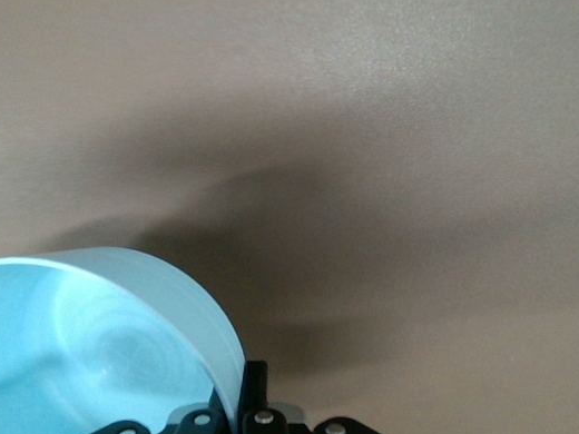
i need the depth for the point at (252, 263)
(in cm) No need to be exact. approximately 19 centimetres
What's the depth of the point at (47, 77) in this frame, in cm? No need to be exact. approximately 18 centimetres
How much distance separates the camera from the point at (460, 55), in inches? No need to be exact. approximately 7 inches
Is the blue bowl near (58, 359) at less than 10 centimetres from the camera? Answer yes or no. no
